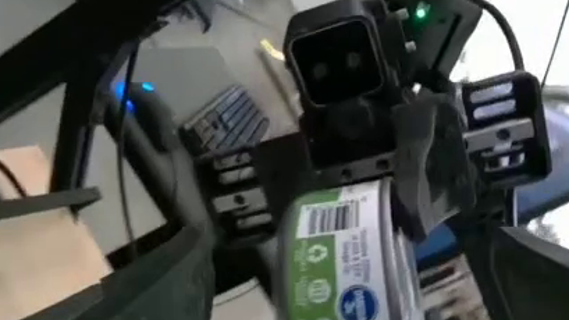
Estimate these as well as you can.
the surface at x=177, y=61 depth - 0.935 meters
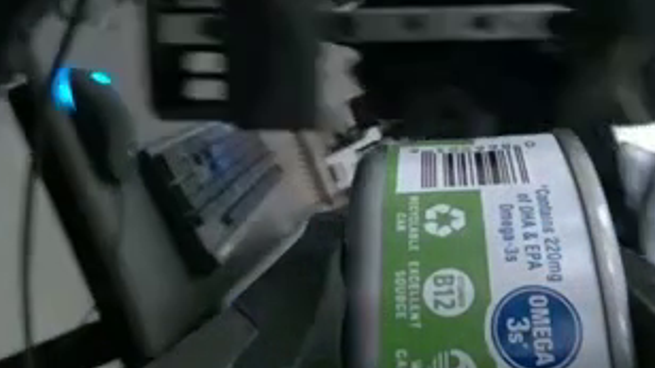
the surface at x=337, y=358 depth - 0.081 meters
